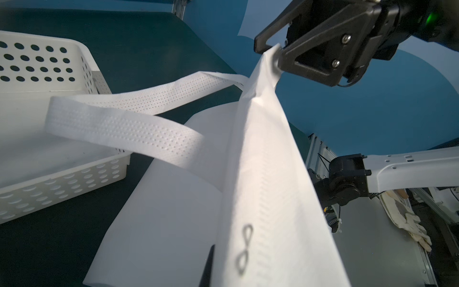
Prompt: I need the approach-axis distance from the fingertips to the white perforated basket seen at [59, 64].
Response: about 21.9 centimeters

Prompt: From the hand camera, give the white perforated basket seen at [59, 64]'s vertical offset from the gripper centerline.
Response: up 9.1 centimeters

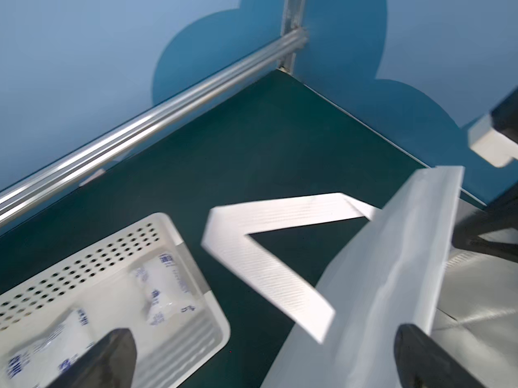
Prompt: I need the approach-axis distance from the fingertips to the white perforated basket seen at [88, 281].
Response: about 23.8 centimeters

